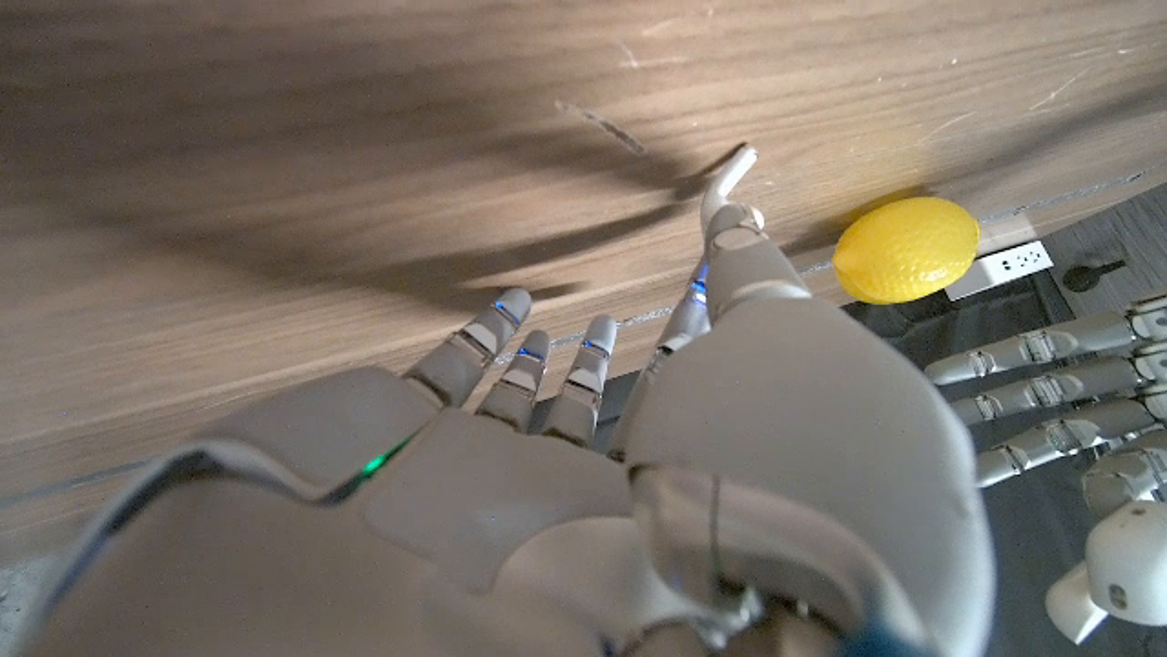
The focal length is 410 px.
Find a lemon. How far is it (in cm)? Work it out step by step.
Position in the image: (905, 252)
Endpoints: (889, 205), (925, 295)
Apparent size = sqrt((925 - 889)^2 + (295 - 205)^2) = 97 px
Physical size: about 5.4 cm
Distance from the camera = focal length * physical size / apparent size = 410 * 5.4 / 97 = 22.8 cm
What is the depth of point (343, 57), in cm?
7.3
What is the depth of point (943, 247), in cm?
22.4
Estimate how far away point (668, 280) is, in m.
0.246
